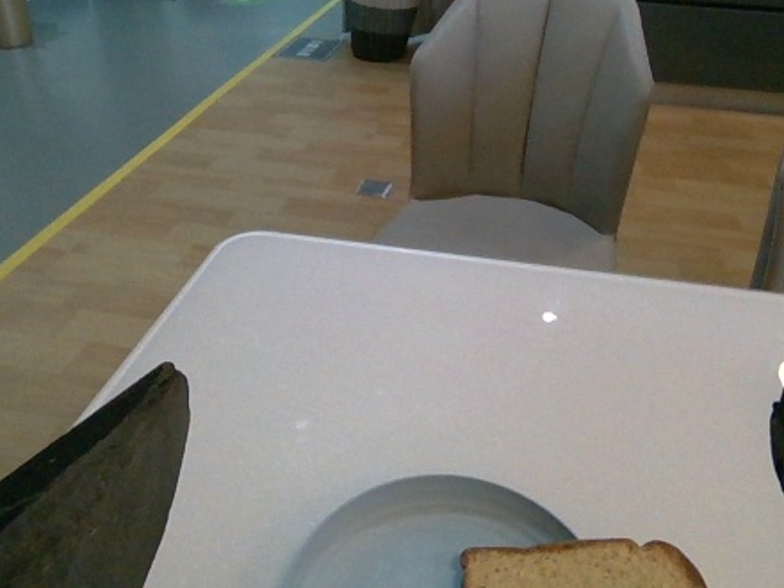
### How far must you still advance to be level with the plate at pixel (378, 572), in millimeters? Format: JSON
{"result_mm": 212}

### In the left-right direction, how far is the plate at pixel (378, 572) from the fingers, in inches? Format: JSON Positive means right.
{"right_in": -1.2}

